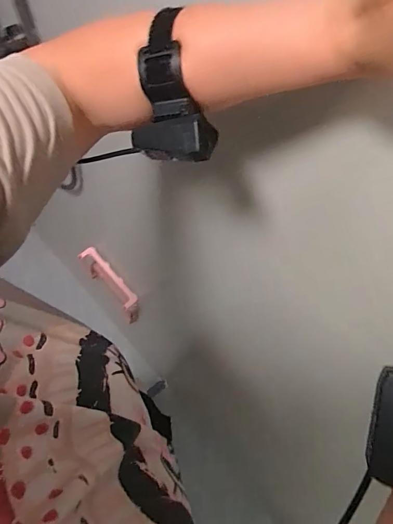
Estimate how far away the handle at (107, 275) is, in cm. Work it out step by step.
Edges: (83, 251), (134, 308)
Real size ≈ 22.2 cm
Size in the image = √((134 − 83)² + (308 − 251)²) = 76 px
Focal length ≈ 400 px
Depth = focal length × real size ÷ size in the image = 400 × 22.2 ÷ 76 = 116.8 cm
